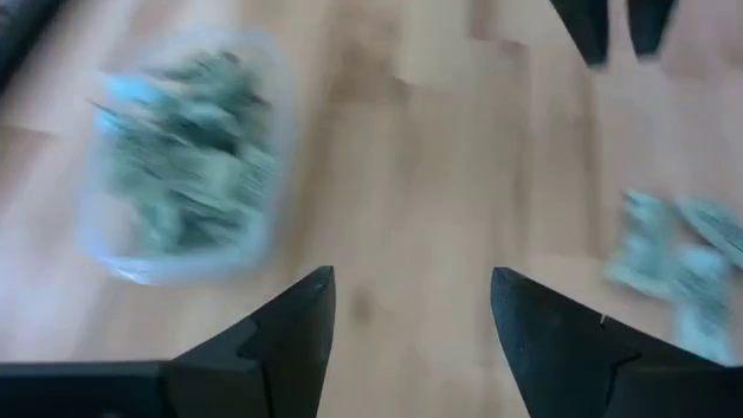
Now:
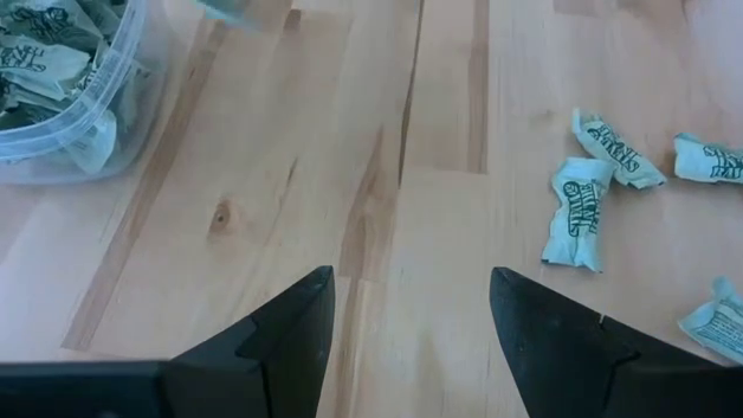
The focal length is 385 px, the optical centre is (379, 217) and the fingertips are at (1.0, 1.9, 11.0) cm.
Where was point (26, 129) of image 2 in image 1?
[213, 250]
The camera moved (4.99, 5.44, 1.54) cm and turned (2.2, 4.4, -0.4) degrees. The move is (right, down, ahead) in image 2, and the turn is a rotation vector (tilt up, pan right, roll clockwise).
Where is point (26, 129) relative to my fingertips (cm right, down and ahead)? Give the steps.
Same point in image 1: (213, 250)
Lens distortion: small
Without the rotation = (213, 250) rotated by (-2.2, -4.4, 0.4) degrees = (176, 265)
Shift in x = 176 - 26 = 150 px
Pixels from centre = 176 - 379 = -203 px
Depth = (focal length · move right - pixels from centre · move ahead) / shift = (385 · 4.99 - (-203) · 1.54) / 150 = (1921.15 - (-312.62)) / 150 = 2233.77 / 150 = 14.9 cm
Right of the camera ≈ -13.9 cm
Down from the camera ≈ -3.4 cm
Offset = (right, down, depth) - fingertips = (-13.9, -3.4, 14.9) - (1.0, 1.9, 11.0) = (-14.9, -5.3, 3.9) cm
Would closing now pinch that exact spot? no
